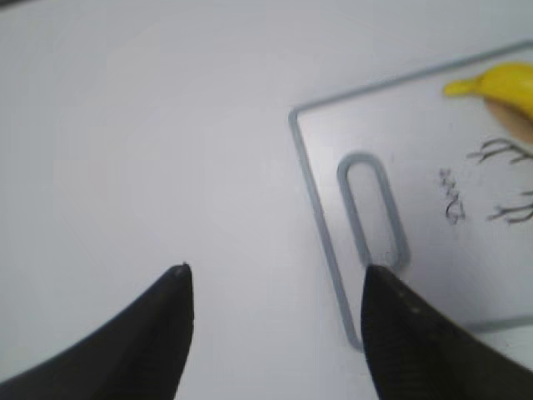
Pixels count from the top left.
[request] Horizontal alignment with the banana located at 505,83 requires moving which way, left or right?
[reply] right
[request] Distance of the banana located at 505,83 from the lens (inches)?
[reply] 12.5
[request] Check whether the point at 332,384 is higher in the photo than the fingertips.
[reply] no
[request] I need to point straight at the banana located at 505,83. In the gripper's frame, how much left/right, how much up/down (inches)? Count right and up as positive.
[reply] (7.0, 1.4)
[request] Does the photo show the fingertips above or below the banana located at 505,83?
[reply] below
